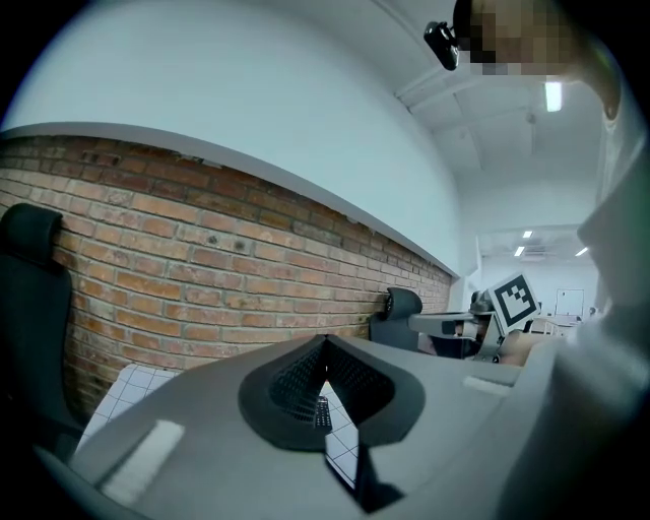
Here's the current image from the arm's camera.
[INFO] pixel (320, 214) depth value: 615 mm
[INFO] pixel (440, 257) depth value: 1095 mm
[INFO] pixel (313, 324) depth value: 593 mm
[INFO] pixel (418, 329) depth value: 201 mm
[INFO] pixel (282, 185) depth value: 470 mm
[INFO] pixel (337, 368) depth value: 89 mm
